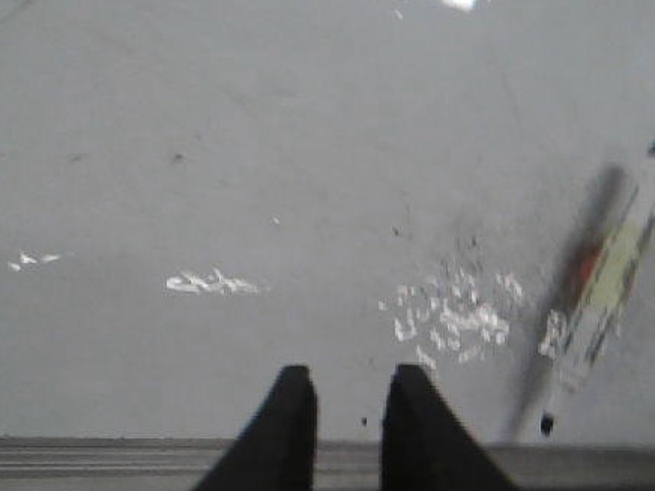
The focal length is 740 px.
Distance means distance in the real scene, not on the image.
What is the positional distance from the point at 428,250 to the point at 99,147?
0.131 m

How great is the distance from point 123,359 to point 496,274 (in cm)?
15.4

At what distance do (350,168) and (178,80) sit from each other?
0.072 meters

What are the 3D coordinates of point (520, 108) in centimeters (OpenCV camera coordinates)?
(8.3, -5.9, 31.3)

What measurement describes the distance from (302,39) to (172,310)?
11.0 cm

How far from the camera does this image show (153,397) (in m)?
0.252

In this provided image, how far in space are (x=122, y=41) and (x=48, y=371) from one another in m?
0.109

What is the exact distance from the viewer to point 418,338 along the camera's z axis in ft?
0.975

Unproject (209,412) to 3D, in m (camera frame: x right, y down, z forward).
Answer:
(-0.040, 0.057, 0.261)

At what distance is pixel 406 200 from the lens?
0.292 meters

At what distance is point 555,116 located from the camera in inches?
12.63

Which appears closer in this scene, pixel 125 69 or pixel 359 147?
pixel 125 69

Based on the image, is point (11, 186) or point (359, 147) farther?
point (359, 147)

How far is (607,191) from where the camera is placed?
1.098 ft

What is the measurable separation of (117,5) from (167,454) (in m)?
0.150

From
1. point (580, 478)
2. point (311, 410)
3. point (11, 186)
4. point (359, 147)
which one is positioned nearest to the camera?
point (311, 410)

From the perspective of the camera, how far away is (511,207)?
1.028 feet

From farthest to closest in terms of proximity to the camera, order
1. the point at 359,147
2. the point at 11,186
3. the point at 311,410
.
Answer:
the point at 359,147, the point at 11,186, the point at 311,410

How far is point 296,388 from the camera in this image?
0.103 meters

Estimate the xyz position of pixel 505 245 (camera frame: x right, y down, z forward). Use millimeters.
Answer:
(76, 0, 313)

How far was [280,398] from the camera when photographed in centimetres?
10.0

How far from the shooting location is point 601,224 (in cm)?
33.5

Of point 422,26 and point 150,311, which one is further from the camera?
point 422,26
